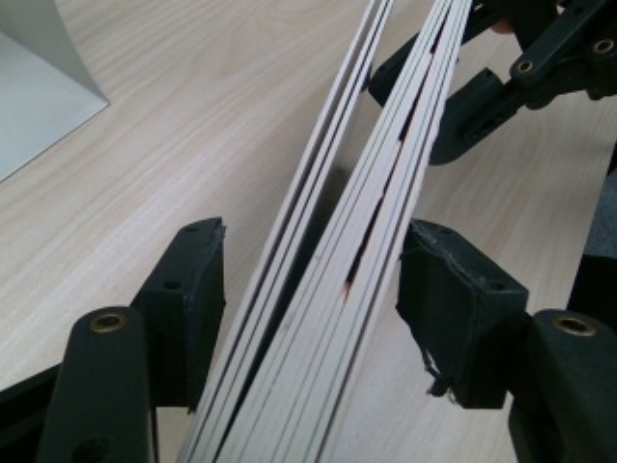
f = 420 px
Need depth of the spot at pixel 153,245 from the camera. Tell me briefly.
7.9 in.
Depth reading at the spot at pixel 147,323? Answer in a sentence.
The depth is 2.8 in.
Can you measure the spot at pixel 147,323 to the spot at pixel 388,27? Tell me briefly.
approx 13.0 in
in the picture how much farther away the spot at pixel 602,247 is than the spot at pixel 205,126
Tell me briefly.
35.4 in.
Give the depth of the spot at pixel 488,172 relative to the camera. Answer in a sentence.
The depth is 10.8 in.
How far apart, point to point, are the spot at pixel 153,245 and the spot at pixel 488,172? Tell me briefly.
8.2 in or so.
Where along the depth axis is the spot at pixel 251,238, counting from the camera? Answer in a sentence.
It's roughly 8.4 in from the lens.
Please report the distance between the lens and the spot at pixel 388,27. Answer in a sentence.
It's roughly 13.2 in from the lens.
